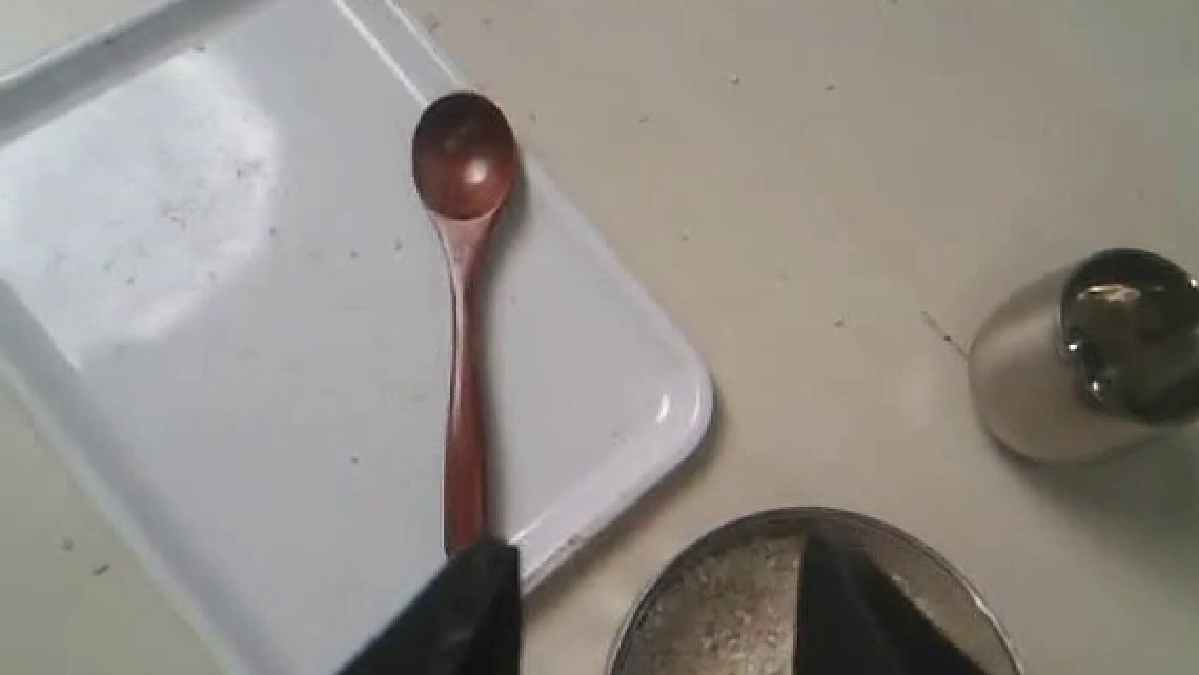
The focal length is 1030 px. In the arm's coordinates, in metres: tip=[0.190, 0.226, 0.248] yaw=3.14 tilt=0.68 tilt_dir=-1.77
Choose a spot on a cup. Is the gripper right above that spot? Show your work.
Cup: at (1105, 354)
Where the gripper would land: (535, 643)
Gap right in the image ≈ 0.201 m
Gap up in the image ≈ 0.106 m
Image right, in the arm's axes = (cos(yaw), sin(yaw)) = (cos(3.14), sin(3.14)) = (-1.000, 0.002)
Image up, in the arm's axes = (-sin(yaw), cos(yaw)) = (-0.002, -1.000)
Move = gap right · image right + gap up · image up = 0.201 · (-1.000, 0.002) + 0.106 · (-0.002, -1.000) = (-0.201, -0.106) m
New position = tip + move = (0.190, 0.226) + (-0.201, -0.106) = (-0.011, 0.120) m
Distance to move = √((-0.201)² + (-0.106)²) = 0.227 m
Lined up (within 0.02 m)? 0.227 ≥ 0.02, so no
